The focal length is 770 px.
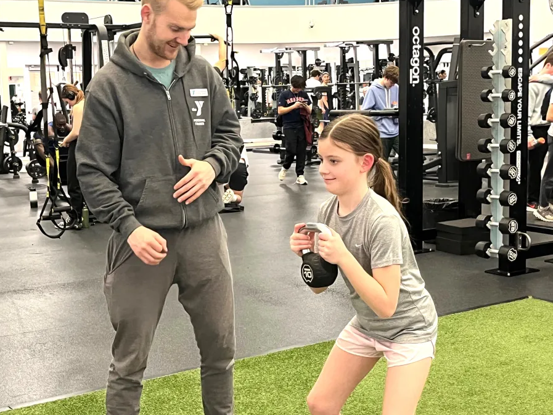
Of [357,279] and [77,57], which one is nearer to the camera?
[357,279]

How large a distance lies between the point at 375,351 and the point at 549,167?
578 cm

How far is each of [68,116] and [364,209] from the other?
7305 mm

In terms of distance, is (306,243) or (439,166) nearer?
(306,243)

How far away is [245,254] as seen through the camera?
252 inches

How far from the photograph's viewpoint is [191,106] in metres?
2.40

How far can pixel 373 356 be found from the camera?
2.05 metres

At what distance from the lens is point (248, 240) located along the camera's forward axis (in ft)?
22.9

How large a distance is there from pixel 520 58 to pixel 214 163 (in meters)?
3.63

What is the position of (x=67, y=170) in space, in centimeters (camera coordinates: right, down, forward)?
(-190, -34, 695)

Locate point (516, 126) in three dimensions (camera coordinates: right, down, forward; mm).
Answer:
(1649, -555, 5361)

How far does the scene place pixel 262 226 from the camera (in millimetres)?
7676

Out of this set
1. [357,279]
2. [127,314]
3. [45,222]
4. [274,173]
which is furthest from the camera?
[274,173]

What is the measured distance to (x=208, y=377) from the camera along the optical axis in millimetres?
2561

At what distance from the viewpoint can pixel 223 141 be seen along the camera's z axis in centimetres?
251

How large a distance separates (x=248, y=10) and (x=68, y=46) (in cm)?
1226

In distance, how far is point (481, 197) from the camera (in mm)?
5728

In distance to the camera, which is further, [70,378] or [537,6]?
[537,6]

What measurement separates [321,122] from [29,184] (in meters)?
5.31

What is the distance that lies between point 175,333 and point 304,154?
683 cm

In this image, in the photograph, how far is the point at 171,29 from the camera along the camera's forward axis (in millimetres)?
2221

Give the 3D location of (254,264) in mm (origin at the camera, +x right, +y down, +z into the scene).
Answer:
(-169, 445, 6034)

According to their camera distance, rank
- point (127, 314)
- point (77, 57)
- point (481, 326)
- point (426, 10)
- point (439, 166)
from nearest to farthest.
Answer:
point (127, 314) < point (481, 326) < point (439, 166) < point (77, 57) < point (426, 10)
